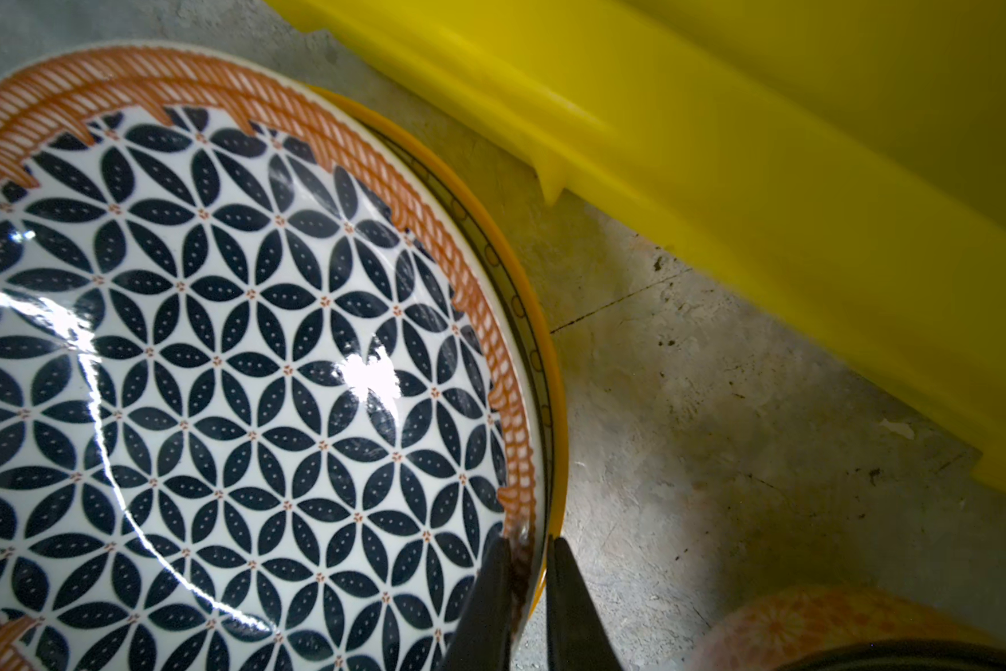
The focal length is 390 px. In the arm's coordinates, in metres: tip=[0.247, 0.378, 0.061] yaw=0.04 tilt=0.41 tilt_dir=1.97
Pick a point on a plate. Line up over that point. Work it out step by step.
Plate: at (253, 442)
Where the gripper would land: (522, 559)
Error right in the picture ≈ -0.100 m
Error up in the picture ≈ 0.013 m
Picture right, in the arm's axes = (cos(yaw), sin(yaw)) = (cos(0.04), sin(0.04)) = (0.999, 0.040)
Picture up, in the arm's axes = (-sin(yaw), cos(yaw)) = (-0.040, 0.999)
Move = error right · picture right + error up · picture up = -0.100 · (0.999, 0.040) + 0.013 · (-0.040, 0.999) = (-0.100, 0.009) m
Target = tip + move = (0.247, 0.378) + (-0.100, 0.009) = (0.147, 0.387) m
Distance to move = √((-0.100)² + 0.009²) = 0.100 m
Lined up to begin with (within 0.02 m)? 0.100 ≥ 0.02, so no
